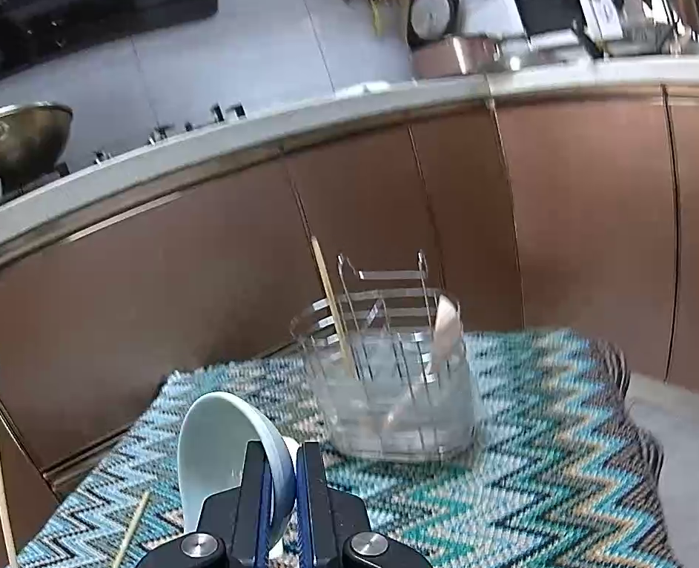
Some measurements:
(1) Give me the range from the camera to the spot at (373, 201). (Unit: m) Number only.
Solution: 0.853
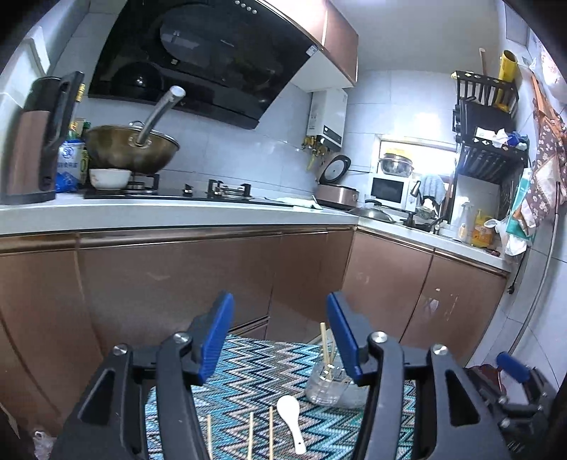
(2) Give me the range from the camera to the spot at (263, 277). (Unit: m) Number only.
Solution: 0.683
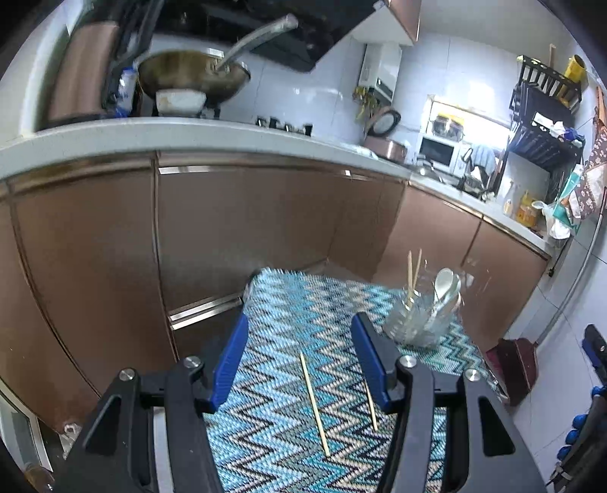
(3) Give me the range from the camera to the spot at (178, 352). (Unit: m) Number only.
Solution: 0.493
